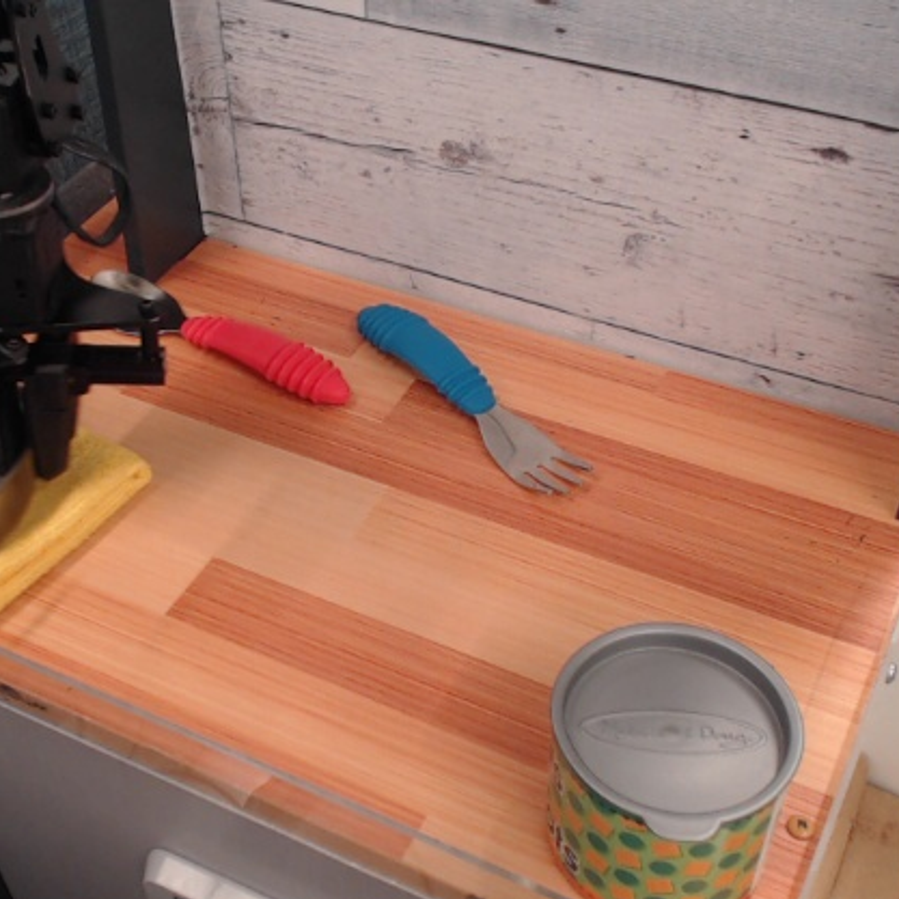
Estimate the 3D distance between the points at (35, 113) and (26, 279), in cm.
5.5
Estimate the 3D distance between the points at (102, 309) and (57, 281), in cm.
2.5
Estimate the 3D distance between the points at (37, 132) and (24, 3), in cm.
4.0
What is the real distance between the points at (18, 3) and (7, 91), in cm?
2.8
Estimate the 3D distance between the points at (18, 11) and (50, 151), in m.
0.048
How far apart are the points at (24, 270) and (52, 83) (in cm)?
5.9
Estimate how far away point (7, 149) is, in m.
0.390
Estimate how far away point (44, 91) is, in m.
0.388
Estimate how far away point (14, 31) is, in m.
0.366
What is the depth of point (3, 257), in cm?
41.4
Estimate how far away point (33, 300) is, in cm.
42.4
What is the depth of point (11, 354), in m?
0.448
